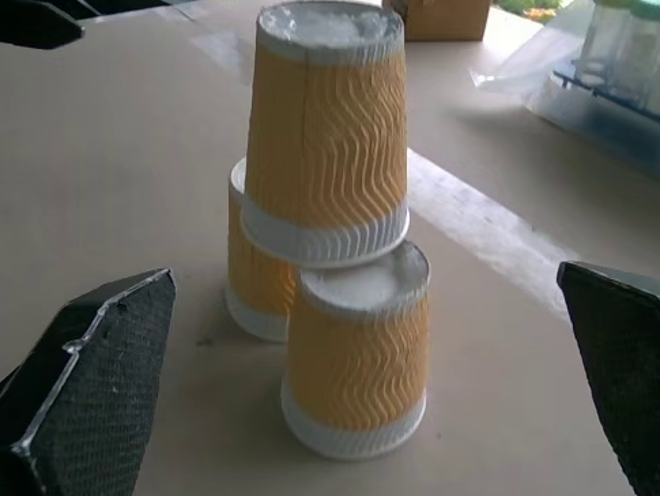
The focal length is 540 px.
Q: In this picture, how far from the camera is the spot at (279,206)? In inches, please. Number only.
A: 7.7
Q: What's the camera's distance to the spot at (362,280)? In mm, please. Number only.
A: 206
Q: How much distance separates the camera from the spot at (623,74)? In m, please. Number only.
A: 0.404
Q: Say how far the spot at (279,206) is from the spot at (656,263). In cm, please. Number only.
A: 26.2
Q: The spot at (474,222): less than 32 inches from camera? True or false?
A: true
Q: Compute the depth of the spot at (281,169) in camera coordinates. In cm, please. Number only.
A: 18.8
